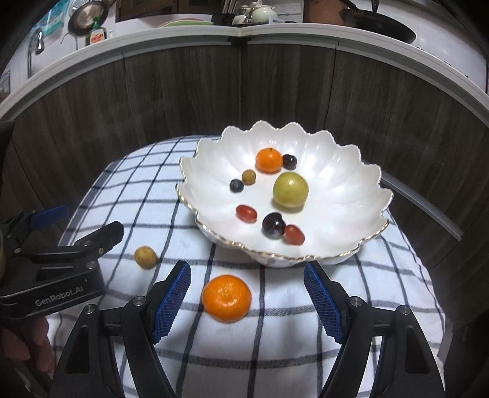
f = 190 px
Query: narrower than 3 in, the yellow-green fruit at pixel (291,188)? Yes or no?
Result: yes
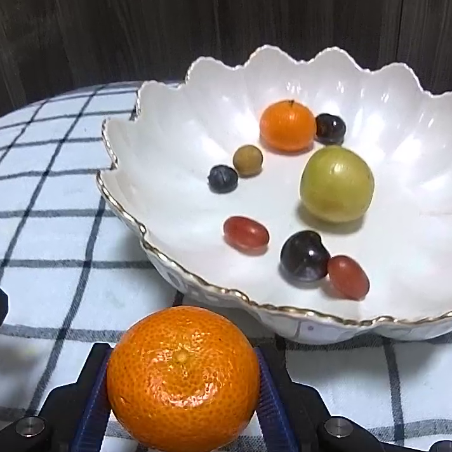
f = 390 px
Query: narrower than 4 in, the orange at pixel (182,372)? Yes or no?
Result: yes
